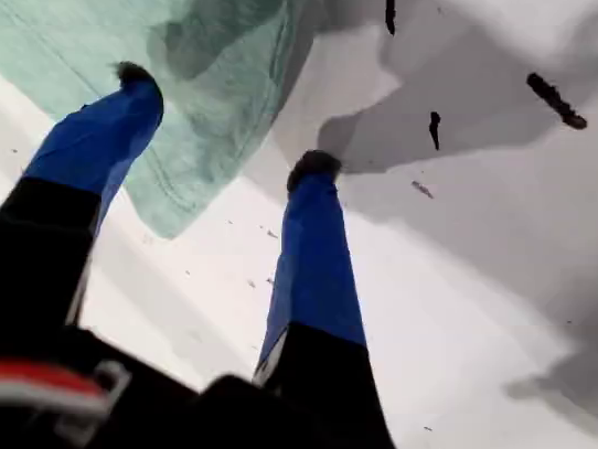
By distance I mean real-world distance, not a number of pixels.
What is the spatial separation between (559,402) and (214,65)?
0.140m

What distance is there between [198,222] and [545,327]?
0.115 metres

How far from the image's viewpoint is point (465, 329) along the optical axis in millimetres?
164

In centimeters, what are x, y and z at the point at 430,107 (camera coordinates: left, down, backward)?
(-3.1, -2.8, -12.8)

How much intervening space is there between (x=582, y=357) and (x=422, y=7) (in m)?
0.104

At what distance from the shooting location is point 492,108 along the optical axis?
122mm

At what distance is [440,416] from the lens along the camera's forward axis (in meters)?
0.194

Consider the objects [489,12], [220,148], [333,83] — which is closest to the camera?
[489,12]

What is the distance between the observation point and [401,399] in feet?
0.650

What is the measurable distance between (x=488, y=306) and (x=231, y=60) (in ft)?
0.324

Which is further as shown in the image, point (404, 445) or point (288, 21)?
point (404, 445)

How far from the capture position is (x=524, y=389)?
0.168 m

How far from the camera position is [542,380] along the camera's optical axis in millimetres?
163

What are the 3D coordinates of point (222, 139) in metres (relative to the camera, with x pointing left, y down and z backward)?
(0.023, -0.026, -0.161)

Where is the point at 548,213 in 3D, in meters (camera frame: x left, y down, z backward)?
(-0.060, -0.003, -0.131)

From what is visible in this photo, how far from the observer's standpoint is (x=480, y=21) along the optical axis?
113 millimetres

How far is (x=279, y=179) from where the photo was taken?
16.2 centimetres

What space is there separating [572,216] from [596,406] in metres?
0.066

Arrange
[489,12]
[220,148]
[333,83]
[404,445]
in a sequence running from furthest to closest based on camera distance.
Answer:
[404,445]
[220,148]
[333,83]
[489,12]

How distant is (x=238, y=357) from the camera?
0.234 m

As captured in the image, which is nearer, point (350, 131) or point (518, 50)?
point (518, 50)

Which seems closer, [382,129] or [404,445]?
[382,129]
